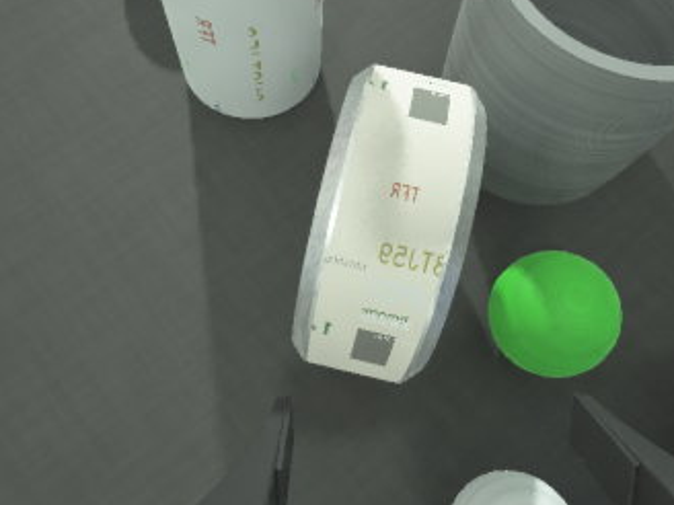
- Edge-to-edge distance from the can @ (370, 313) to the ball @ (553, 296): 0.8 inches
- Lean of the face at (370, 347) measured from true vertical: 23°
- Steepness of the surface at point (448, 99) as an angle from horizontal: 30°
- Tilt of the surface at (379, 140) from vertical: 89°
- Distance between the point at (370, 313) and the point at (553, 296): 2.6 inches
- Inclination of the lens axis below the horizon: 70°
